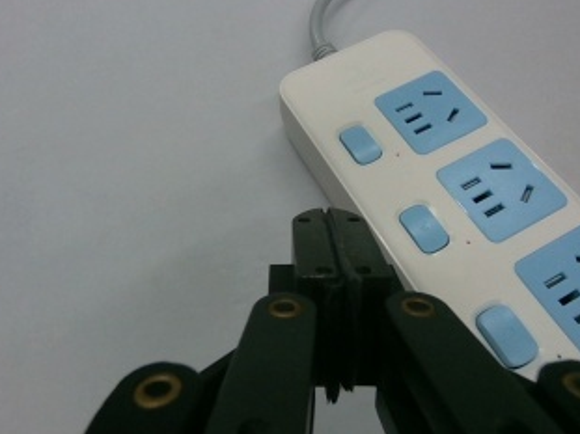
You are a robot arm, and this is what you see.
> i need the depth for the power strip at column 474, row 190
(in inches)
5.8 inches
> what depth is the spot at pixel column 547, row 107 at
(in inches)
7.8 inches
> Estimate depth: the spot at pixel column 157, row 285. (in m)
0.170 meters
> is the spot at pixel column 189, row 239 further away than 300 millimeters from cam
no
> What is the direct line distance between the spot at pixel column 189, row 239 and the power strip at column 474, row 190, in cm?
11.8 centimeters
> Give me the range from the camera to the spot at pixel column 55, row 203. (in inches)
7.6 inches
